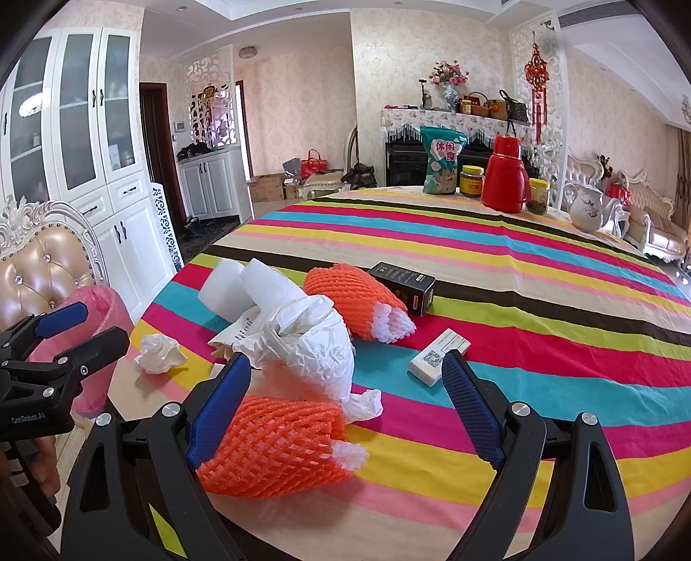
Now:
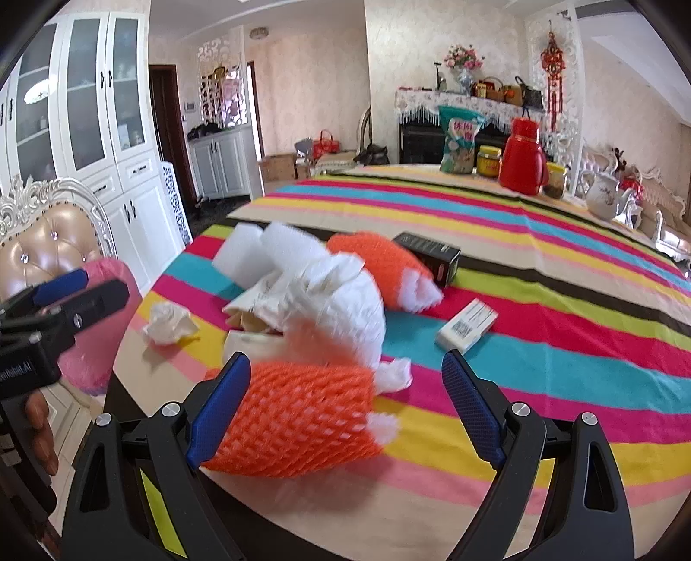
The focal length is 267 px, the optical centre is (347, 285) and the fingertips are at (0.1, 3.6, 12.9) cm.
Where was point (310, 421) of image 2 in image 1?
[282, 450]
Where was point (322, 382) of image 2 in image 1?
[292, 416]
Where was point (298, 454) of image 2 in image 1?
[274, 478]
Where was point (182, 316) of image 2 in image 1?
[171, 348]
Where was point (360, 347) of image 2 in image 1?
[328, 383]
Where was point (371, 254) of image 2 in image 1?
[345, 288]
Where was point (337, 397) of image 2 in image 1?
[305, 430]
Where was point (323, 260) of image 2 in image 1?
[293, 304]
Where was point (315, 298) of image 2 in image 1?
[286, 340]
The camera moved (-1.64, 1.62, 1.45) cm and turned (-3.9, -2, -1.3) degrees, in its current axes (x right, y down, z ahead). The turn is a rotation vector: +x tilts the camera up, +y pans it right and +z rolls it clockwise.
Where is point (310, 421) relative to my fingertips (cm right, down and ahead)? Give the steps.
Match in image 1: (282, 450)
Lens distortion: too large to triangulate
Depth: about 12.0 cm
Right of the camera: about -1.8 cm
Down from the camera: about 6.8 cm
From the fingertips = (right, down, depth) - fingertips = (-1.8, 6.8, 12.0) - (0.1, 3.6, 12.9) = (-1.9, 3.2, -0.9) cm
Between the fingers? no
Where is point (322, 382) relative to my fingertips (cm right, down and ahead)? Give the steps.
Match in image 1: (292, 416)
Lens distortion: too large to triangulate
Depth: about 13.3 cm
Right of the camera: about -1.3 cm
Down from the camera: about 5.1 cm
From the fingertips = (right, down, depth) - fingertips = (-1.3, 5.1, 13.3) - (0.1, 3.6, 12.9) = (-1.4, 1.5, 0.4) cm
Between the fingers? maybe
